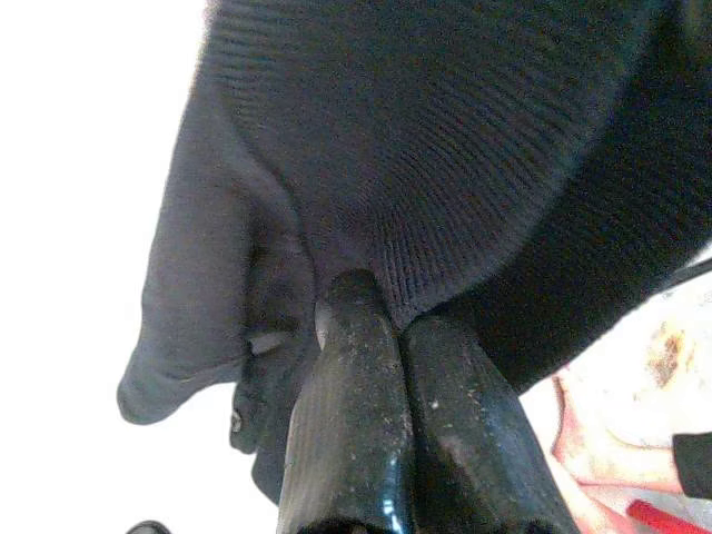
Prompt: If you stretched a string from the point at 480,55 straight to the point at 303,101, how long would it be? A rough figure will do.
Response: Roughly 3 centimeters.

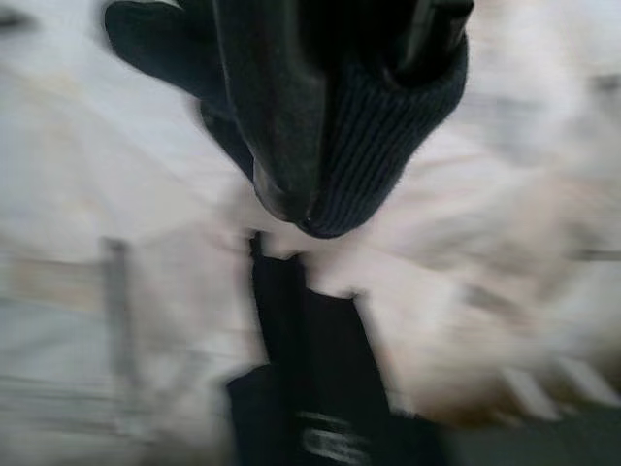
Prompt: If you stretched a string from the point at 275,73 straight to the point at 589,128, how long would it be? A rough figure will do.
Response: Roughly 98 centimeters.

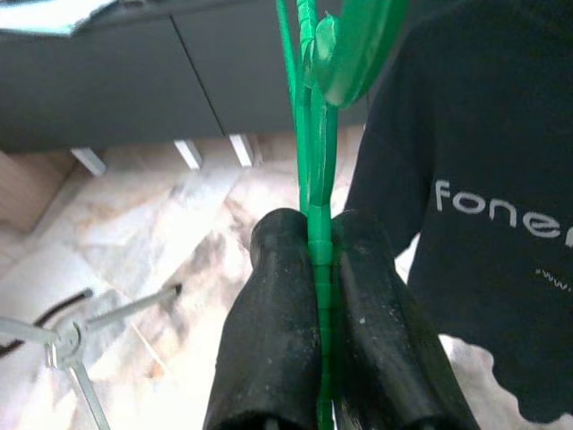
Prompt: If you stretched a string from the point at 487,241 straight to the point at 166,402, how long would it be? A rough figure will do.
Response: Roughly 76 centimeters.

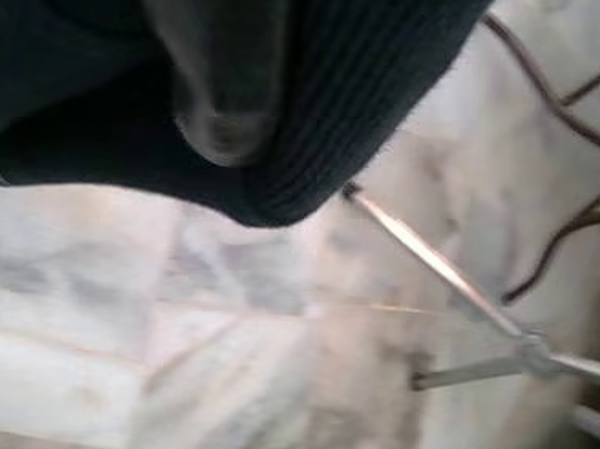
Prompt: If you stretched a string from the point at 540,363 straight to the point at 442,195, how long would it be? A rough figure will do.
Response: Roughly 35 centimeters.

